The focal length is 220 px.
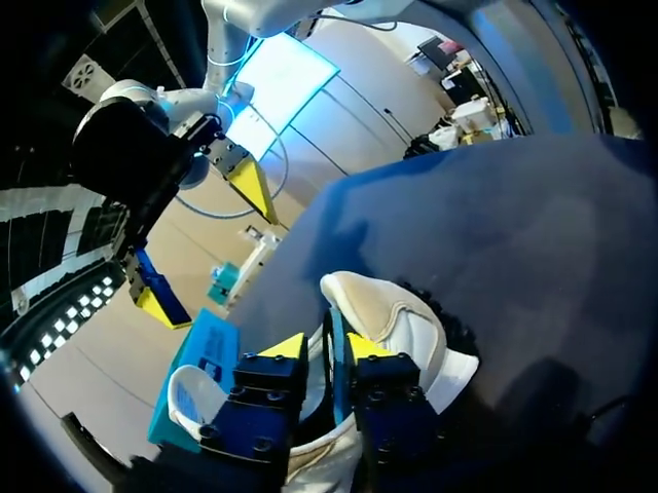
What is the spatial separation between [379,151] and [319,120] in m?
0.715

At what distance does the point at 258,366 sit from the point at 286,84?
167.7 centimetres

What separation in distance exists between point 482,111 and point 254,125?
198.1 cm

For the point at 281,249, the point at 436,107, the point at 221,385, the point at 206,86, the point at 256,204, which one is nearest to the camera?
the point at 256,204

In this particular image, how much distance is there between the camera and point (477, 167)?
23.9cm

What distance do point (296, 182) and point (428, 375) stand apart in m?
2.113

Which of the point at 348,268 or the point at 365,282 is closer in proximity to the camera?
the point at 365,282

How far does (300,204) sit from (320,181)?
30.7 centimetres

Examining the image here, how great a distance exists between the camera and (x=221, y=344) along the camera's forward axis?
49.4 cm

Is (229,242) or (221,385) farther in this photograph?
(229,242)

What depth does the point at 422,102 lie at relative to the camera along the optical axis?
1979 millimetres

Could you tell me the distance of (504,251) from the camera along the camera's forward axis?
0.496 ft

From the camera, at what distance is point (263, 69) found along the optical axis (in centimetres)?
108.3

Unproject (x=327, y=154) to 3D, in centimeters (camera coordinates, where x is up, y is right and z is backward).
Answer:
(96.5, 0.3, -201.0)

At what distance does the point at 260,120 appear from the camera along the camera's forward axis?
1385 mm

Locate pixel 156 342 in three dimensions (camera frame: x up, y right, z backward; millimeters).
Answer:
(-966, -1809, -1630)

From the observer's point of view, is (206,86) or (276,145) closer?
(206,86)

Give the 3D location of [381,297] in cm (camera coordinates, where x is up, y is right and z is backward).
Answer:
(-2.3, 2.7, -10.5)

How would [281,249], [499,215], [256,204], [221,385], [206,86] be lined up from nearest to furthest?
[256,204] → [499,215] → [221,385] → [206,86] → [281,249]

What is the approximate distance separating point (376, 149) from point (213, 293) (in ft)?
6.929

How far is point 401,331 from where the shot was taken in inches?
3.74

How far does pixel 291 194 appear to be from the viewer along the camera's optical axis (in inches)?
81.70

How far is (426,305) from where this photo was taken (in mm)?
115
